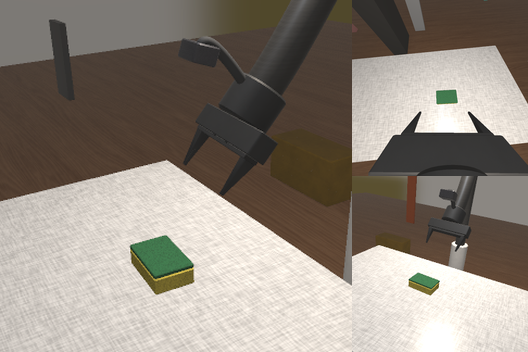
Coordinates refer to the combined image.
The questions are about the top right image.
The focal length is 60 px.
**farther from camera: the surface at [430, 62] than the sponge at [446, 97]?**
yes

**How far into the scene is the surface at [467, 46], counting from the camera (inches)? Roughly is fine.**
It's about 49 inches away.

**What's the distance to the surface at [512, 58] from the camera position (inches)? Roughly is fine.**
Depth: 44 inches.

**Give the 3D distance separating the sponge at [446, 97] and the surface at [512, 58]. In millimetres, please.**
Close to 1661 millimetres.

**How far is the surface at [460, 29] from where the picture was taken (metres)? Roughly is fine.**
I'd estimate 1.43 metres.

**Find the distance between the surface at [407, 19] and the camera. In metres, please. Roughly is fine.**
Approximately 1.61 metres.

